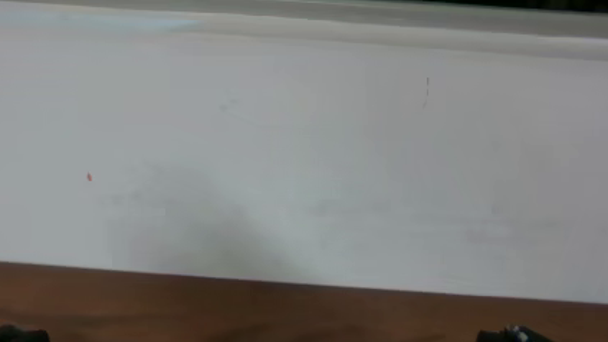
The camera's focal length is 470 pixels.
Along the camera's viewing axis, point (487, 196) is 55.8 centimetres out.
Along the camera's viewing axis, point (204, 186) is 54.5 centimetres out.
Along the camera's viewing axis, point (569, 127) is 50.0 centimetres out.
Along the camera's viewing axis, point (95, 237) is 59.9 centimetres out.
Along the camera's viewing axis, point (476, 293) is 67.4 centimetres out.
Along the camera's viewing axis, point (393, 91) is 47.0 centimetres out.
